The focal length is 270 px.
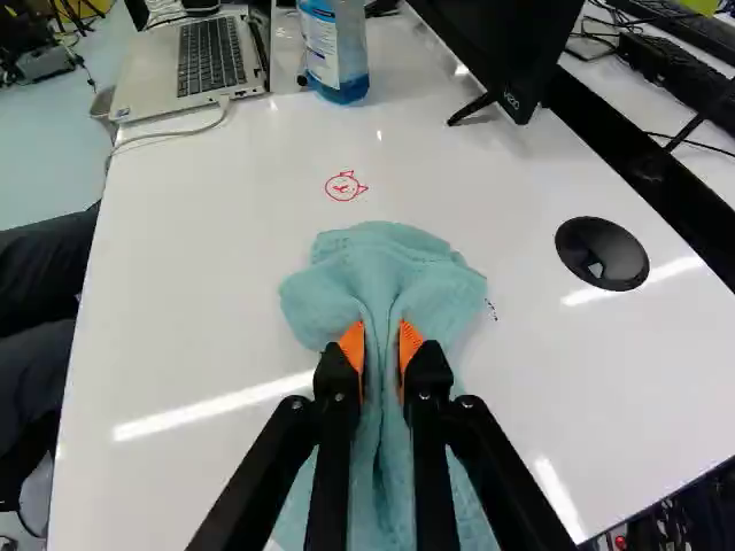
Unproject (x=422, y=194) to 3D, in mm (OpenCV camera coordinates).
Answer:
(50, -105, 315)

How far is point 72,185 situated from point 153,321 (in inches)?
77.51

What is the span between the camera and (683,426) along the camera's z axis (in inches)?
7.91

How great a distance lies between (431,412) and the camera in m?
0.119

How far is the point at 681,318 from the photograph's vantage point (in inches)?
9.51

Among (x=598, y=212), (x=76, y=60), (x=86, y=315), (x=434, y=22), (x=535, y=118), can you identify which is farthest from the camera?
(x=76, y=60)

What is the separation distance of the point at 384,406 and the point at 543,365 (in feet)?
0.474

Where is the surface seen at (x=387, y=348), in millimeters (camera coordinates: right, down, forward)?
(6, 41, 180)

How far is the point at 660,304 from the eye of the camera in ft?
0.814

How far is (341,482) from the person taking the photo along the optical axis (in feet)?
0.304

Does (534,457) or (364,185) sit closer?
(534,457)

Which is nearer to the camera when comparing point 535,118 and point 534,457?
point 534,457

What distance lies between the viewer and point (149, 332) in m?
0.239

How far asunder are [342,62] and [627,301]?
0.424 m

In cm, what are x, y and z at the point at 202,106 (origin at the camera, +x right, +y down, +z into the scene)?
(-26.0, -26.6, 39.9)

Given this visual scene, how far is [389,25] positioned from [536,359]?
0.654 meters

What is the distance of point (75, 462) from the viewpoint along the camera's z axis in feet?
0.629

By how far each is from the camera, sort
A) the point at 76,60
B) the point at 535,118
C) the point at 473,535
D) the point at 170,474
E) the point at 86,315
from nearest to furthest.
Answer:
1. the point at 473,535
2. the point at 170,474
3. the point at 86,315
4. the point at 535,118
5. the point at 76,60

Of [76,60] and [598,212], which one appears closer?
[598,212]

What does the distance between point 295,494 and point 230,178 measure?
1.083ft

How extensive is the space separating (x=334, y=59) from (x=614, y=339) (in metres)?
0.441

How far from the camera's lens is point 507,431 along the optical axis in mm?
202

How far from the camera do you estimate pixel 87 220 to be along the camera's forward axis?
56.8 centimetres
